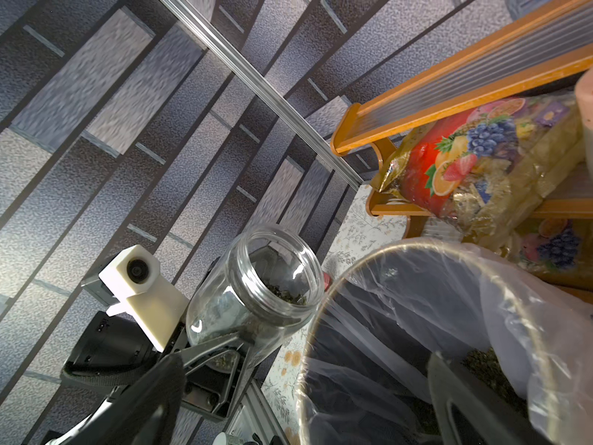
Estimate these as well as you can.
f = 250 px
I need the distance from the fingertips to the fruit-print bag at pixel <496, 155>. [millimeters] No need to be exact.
343mm

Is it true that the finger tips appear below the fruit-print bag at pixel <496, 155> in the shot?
yes

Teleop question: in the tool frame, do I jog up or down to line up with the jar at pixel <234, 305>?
down

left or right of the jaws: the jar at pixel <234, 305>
left

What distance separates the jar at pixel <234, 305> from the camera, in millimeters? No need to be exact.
160mm

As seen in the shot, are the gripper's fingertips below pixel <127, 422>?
no

